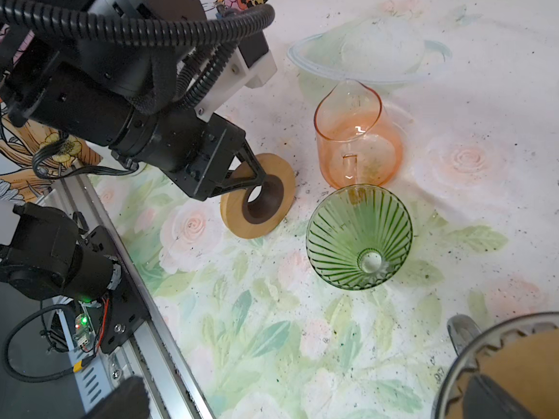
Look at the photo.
From the fingertips, how far forward (along the gripper axis) is the dripper seen at column 358, row 236?
Answer: 22.8 cm
Is the dripper seen at column 358, row 236 found on the right side of the jaws from the camera's view? Yes or no?
Answer: yes
